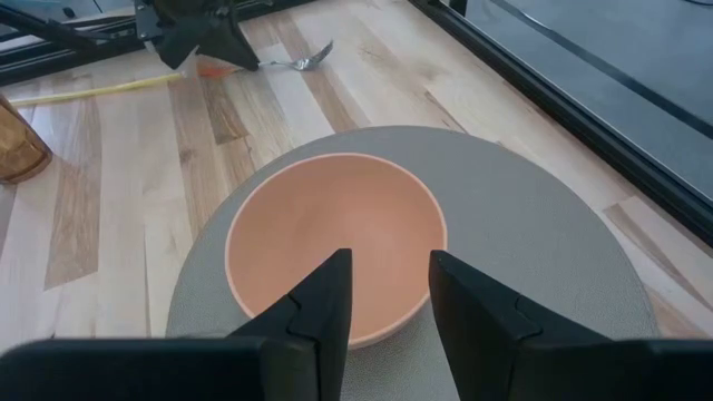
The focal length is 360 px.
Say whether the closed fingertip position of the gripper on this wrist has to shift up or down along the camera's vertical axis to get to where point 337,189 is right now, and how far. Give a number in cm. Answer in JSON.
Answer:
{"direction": "up", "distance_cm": 3.0}

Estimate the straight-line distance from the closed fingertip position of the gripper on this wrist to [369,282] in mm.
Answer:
175

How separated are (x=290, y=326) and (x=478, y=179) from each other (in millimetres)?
318

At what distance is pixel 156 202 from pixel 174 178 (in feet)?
0.107

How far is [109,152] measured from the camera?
1.395 ft

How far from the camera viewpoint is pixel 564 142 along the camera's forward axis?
37.2cm

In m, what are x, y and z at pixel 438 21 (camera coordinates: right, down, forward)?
(0.121, -0.274, 0.539)

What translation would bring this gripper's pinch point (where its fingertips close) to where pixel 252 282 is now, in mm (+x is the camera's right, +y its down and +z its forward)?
(-82, 34, 134)

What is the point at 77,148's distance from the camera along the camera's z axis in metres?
0.434

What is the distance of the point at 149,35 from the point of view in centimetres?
54.4

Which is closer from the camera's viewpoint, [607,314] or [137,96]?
[607,314]

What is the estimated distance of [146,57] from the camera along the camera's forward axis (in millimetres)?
556

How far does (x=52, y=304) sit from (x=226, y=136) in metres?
0.231

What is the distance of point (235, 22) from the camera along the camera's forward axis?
1.544ft

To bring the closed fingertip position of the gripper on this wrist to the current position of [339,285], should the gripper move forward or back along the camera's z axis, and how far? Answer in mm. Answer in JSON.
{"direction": "back", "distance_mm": 29}

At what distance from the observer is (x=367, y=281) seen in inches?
11.04

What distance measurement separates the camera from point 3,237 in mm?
358

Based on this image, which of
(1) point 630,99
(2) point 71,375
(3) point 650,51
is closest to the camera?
(2) point 71,375

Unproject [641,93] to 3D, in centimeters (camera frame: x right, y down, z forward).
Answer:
(136.0, -53.3, 171.4)

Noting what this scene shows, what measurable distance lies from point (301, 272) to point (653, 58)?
2.409 metres

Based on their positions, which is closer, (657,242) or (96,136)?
(657,242)

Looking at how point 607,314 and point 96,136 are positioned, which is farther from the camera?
point 96,136

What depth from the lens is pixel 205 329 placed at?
28.2 centimetres

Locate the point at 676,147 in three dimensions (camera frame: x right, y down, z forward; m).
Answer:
(1.310, -0.232, 1.466)

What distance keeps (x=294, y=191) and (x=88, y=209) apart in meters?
0.248

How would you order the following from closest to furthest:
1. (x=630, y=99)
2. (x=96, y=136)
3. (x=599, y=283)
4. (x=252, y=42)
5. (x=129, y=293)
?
(x=599, y=283) < (x=129, y=293) < (x=96, y=136) < (x=252, y=42) < (x=630, y=99)

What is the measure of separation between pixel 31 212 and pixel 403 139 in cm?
40.2
